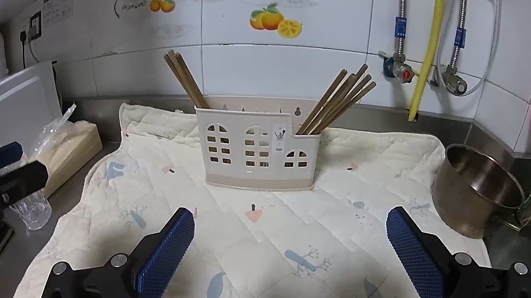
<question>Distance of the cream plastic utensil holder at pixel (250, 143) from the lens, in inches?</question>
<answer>14.4 inches</answer>
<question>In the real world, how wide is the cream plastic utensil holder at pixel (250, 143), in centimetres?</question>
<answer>18.9 centimetres</answer>
